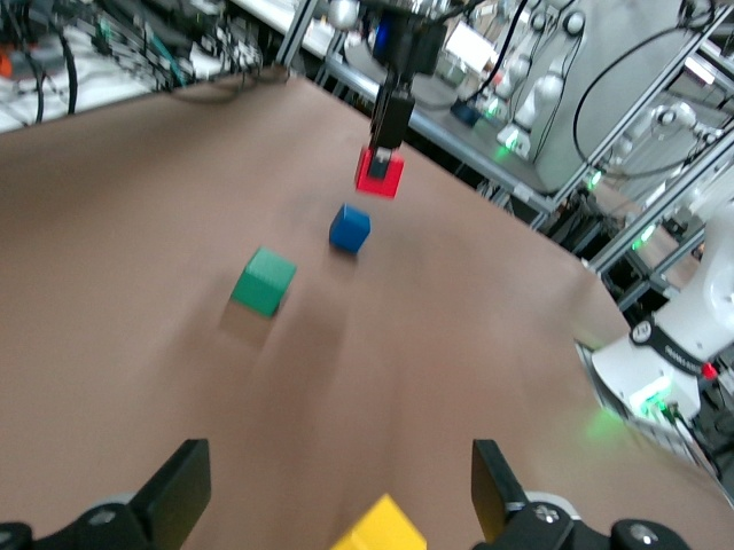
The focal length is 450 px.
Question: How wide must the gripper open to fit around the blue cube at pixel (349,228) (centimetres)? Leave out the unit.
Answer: 6.0

